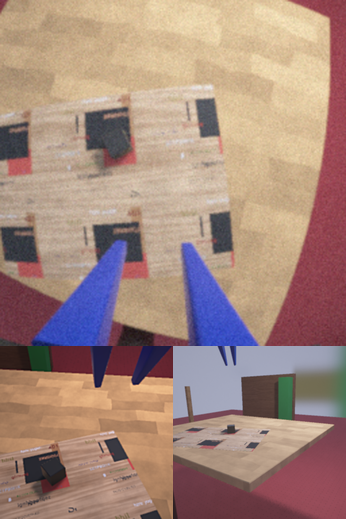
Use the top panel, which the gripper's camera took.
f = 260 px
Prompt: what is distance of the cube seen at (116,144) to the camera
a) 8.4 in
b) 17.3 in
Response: b

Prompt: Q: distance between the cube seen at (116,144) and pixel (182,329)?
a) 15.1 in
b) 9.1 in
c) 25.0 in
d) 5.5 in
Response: a

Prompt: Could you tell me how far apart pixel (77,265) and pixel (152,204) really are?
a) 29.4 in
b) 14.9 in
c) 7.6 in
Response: c

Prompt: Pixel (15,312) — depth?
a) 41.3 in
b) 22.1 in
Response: a

